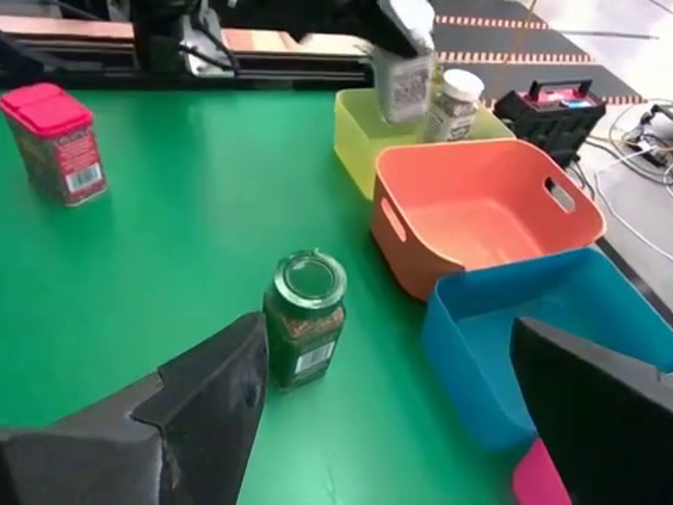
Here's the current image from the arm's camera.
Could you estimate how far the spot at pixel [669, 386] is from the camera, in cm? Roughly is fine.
About 7 cm.

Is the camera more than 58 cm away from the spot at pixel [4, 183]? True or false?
False.

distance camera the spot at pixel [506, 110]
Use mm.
About 1898 mm.

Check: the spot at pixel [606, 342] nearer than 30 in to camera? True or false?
True.

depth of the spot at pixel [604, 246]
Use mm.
About 1846 mm.

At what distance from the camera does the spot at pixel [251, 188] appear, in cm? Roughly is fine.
About 48 cm.

